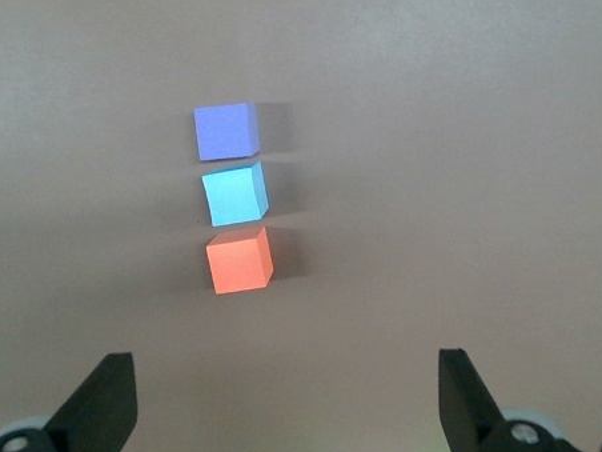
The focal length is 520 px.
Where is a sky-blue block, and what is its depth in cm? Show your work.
Pixel: (236, 195)
Endpoints: (208, 201), (265, 189)
Size in pixels = sqrt((265 - 208)^2 + (201 - 189)^2) = 58 px
Real size: about 7.0 cm
Distance from the camera = focal length * real size / size in pixels = 520 * 7.0 / 58 = 62.8 cm
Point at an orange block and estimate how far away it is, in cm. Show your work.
Pixel: (240, 255)
Endpoints: (210, 265), (270, 255)
Size in pixels = sqrt((270 - 210)^2 + (265 - 255)^2) = 61 px
Real size: about 7.3 cm
Distance from the camera = focal length * real size / size in pixels = 520 * 7.3 / 61 = 62.2 cm
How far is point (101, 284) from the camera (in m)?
0.690
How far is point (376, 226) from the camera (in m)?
0.655
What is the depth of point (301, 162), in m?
0.648
